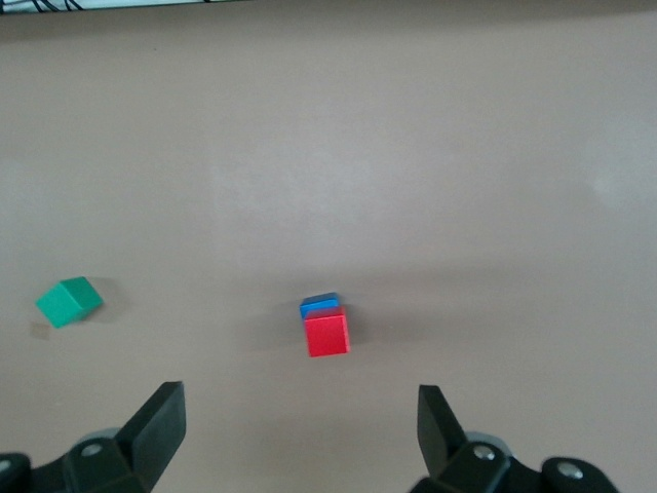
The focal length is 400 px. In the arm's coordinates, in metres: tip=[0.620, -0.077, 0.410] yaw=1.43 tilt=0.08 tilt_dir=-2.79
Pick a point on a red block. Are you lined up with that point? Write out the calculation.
Red block: pixel (326, 333)
Where the gripper would land: (332, 277)
Offset right in the picture ≈ -0.004 m
Offset up in the picture ≈ -0.056 m
Picture right, in the arm's axes = (cos(yaw), sin(yaw)) = (cos(1.43), sin(1.43)) = (0.140, 0.990)
Picture up, in the arm's axes = (-sin(yaw), cos(yaw)) = (-0.990, 0.140)
Move = offset right * picture right + offset up * picture up = -0.004 * (0.140, 0.990) + (-0.056) * (-0.990, 0.140) = (0.055, -0.012) m
Goal = tip + move = (0.620, -0.077) + (0.055, -0.012) = (0.675, -0.089) m
Distance to move = sqrt(0.055^2 + (-0.012)^2) = 0.056 m
Lined up (within 0.02 m)? 0.056 >= 0.02, so no
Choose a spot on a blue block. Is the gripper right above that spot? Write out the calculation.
Blue block: pixel (330, 300)
Where the gripper would land: (332, 277)
Offset right in the picture ≈ -0.002 m
Offset up in the picture ≈ -0.027 m
Picture right, in the arm's axes = (cos(yaw), sin(yaw)) = (cos(1.43), sin(1.43)) = (0.140, 0.990)
Picture up, in the arm's axes = (-sin(yaw), cos(yaw)) = (-0.990, 0.140)
Move = offset right * picture right + offset up * picture up = -0.002 * (0.140, 0.990) + (-0.027) * (-0.990, 0.140) = (0.026, -0.006) m
Goal = tip + move = (0.620, -0.077) + (0.026, -0.006) = (0.646, -0.083) m
Distance to move = sqrt(0.026^2 + (-0.006)^2) = 0.027 m
Lined up (within 0.02 m)? 0.027 >= 0.02, so no
